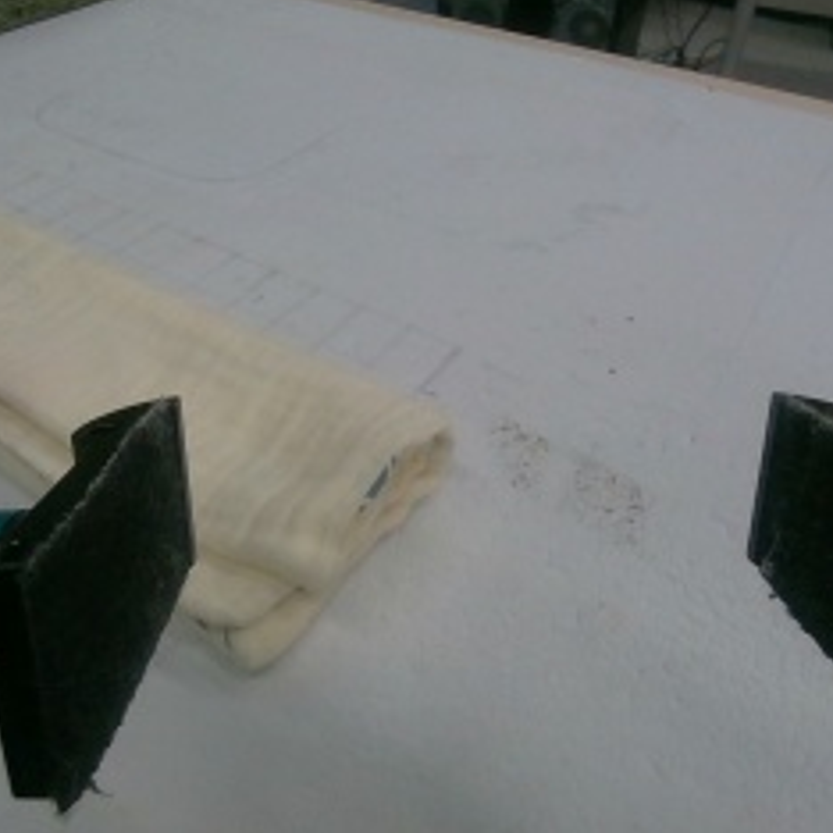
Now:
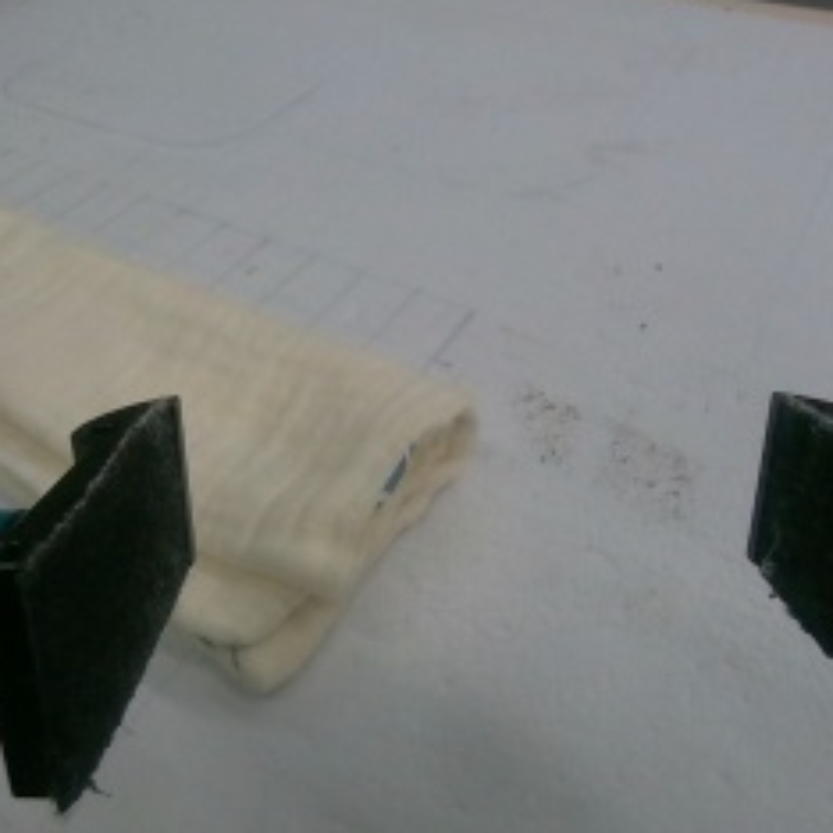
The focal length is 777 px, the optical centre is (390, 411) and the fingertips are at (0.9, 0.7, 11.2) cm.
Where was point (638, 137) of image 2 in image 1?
[622, 200]
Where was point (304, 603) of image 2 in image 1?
[292, 593]
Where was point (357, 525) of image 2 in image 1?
[342, 525]
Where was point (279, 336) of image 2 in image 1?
[280, 357]
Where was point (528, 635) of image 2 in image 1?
[490, 635]
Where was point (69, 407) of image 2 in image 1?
[85, 410]
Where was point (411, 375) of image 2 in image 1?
[398, 397]
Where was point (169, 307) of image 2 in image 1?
[181, 326]
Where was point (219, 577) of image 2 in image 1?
[216, 566]
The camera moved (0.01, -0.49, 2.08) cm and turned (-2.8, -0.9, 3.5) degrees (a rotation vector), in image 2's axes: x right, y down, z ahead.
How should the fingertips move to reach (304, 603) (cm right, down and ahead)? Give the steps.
Match in image 1: (292, 593)
Lens distortion: small
Without the rotation = (292, 593) rotated by (2.8, 0.9, -3.5) degrees = (315, 558)
Parallax in y = 558 − 603 = -45 px
Pixels from centre = 558 − 411 = 147 px
Depth = (focal length × move down − pixels from centre × move ahead) / parallax = (777 × (-0.49) − 147 × 2.08) / (-45) = (-380.73 − 305.76) / (-45) = -686.49 / (-45) = 15.3 cm
Right of the camera = (x − centre x) × depth / focal length = (304 − 390) × 15.3 / 777 = -1.7 cm
Down from the camera = (y − centre y) × depth / focal length = (603 − 411) × 15.3 / 777 = 3.8 cm
From the fingertips = (right, down, depth) − fingertips = (-1.7, 3.8, 15.3) − (0.9, 0.7, 11.2) = (-2.6, 3.1, 4.1) cm
Would closing now pinch that exact spot? no
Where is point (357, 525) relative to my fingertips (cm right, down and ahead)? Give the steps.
Match in image 1: (342, 525)
Lens distortion: small
Without the rotation = (342, 525) rotated by (2.8, 0.9, -3.5) degrees = (360, 489)
Parallax in y = 489 − 525 = -36 px
Pixels from centre = 489 − 411 = 78 px
Depth = (focal length × move down − pixels from centre × move ahead) / parallax = (777 × (-0.49) − 78 × 2.08) / (-36) = (-380.73 − 162.24) / (-36) = -542.97 / (-36) = 15.1 cm
Right of the camera = (x − centre x) × depth / focal length = (357 − 390) × 15.1 / 777 = -0.6 cm
Down from the camera = (y − centre y) × depth / focal length = (525 − 411) × 15.1 / 777 = 2.2 cm
From the fingertips = (right, down, depth) − fingertips = (-0.6, 2.2, 15.1) − (0.9, 0.7, 11.2) = (-1.5, 1.5, 3.9) cm
Would closing now pinch that exact spot? no
